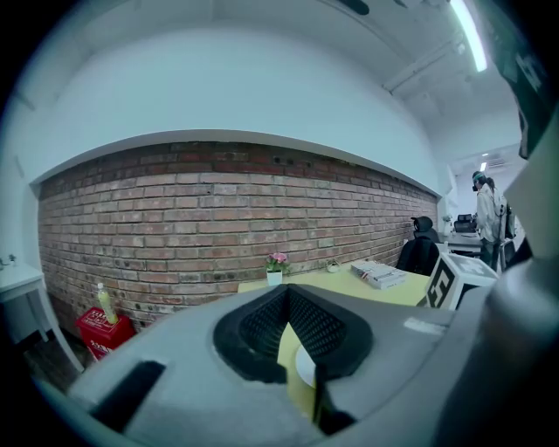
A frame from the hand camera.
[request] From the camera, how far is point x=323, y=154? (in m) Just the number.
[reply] 0.706
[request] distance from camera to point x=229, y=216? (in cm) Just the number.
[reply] 58.8
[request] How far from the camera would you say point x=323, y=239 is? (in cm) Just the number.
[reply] 73.9
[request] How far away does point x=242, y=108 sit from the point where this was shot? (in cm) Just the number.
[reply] 46.6
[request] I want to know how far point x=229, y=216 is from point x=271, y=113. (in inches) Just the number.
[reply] 20.5
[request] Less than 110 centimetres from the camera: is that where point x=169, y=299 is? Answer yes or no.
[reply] Yes
